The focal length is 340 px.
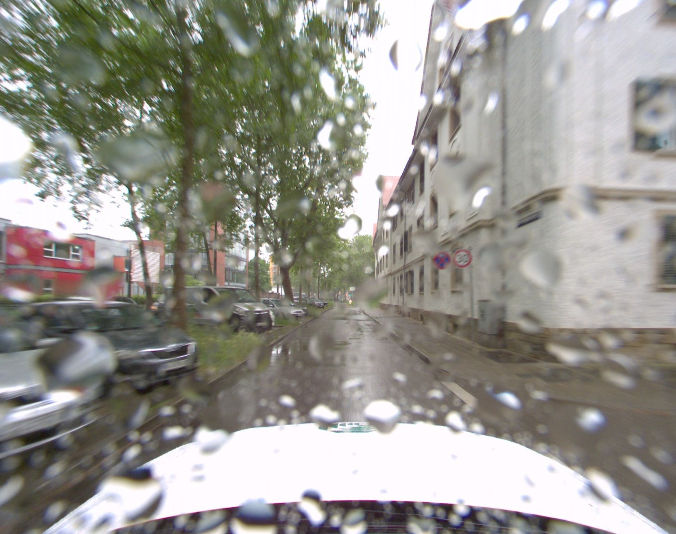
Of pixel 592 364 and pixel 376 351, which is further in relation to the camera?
pixel 376 351

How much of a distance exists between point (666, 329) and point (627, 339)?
970 millimetres

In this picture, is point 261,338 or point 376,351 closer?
point 376,351

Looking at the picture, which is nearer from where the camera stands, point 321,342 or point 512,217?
point 512,217

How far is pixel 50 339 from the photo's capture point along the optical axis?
3.18 metres

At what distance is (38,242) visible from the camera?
30.3 metres

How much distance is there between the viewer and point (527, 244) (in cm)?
845

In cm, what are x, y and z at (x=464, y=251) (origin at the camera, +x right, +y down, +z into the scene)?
(397, -47, 1072)

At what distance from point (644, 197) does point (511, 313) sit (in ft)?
12.4

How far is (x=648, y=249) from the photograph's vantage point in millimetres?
7588

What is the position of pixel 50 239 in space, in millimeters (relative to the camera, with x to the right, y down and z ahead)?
(-25977, -2400, 31365)

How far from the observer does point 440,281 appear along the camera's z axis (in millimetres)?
15012

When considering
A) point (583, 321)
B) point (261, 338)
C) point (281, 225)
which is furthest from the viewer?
point (281, 225)

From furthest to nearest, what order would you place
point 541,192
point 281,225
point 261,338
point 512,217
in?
1. point 281,225
2. point 261,338
3. point 512,217
4. point 541,192

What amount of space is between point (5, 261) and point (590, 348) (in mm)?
40332

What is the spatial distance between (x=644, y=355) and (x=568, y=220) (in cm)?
340

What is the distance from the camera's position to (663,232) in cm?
758

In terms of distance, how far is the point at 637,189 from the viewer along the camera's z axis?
7.59 m

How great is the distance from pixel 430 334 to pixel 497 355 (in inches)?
176

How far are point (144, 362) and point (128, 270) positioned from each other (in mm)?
33474

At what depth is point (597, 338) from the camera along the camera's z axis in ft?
23.7

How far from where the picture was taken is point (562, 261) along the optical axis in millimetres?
7495

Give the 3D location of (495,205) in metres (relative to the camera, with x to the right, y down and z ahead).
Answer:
(4.77, -1.82, 10.40)
